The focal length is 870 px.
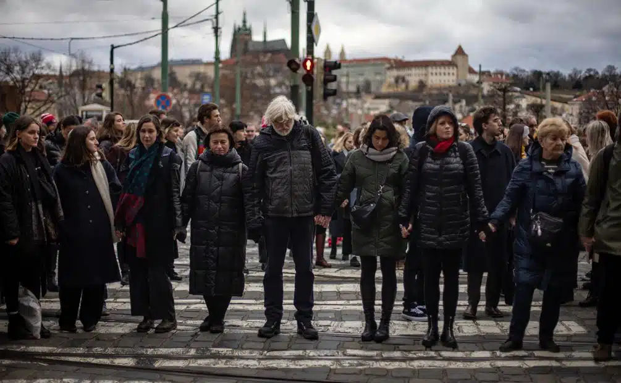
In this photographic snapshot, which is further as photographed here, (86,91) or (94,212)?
(86,91)

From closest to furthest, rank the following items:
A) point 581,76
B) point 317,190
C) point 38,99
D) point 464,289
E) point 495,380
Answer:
1. point 495,380
2. point 317,190
3. point 464,289
4. point 581,76
5. point 38,99

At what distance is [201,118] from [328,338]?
3.95m

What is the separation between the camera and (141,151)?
8469 mm

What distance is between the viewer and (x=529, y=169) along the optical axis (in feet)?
25.0

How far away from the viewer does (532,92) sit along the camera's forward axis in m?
60.8

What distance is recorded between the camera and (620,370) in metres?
6.93

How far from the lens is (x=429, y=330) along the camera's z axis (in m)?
7.71

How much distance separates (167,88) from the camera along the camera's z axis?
29.4 m

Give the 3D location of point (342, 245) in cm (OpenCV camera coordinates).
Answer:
(49, 83, 1338)

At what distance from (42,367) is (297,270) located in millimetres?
2440

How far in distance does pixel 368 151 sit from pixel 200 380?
259 centimetres

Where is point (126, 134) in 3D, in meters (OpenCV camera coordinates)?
(-2.24, -0.70, 10.62)

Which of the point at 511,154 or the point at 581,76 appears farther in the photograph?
the point at 581,76

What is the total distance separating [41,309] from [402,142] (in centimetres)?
407

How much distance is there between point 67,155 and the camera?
8.47 meters

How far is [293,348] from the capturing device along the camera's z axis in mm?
7691

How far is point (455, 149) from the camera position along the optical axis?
7672 millimetres

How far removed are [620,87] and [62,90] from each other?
144ft

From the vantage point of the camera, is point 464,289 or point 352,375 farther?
point 464,289

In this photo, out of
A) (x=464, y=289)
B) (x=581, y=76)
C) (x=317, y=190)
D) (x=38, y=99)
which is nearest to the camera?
(x=317, y=190)

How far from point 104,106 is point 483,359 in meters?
35.7

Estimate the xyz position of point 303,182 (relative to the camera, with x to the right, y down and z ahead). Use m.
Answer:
(-0.06, -0.08, 7.95)
